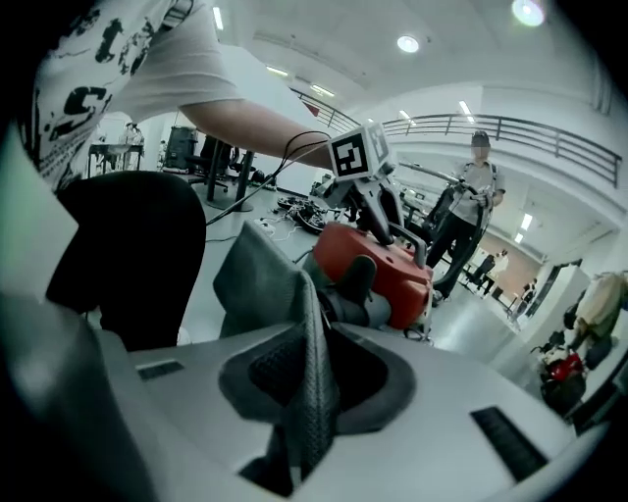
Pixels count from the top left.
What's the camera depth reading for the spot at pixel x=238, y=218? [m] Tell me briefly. Estimated at 1.3 m.
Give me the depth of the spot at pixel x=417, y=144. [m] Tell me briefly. Its depth is about 3.2 m.
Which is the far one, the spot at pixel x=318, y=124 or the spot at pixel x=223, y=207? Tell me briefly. The farther one is the spot at pixel x=318, y=124.
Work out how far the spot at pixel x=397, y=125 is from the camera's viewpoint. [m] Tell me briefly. The depth is 4.0 m.
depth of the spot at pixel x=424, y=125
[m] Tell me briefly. Looks like 3.1 m.
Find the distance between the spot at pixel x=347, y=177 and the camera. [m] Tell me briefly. Estimated at 0.2 m.
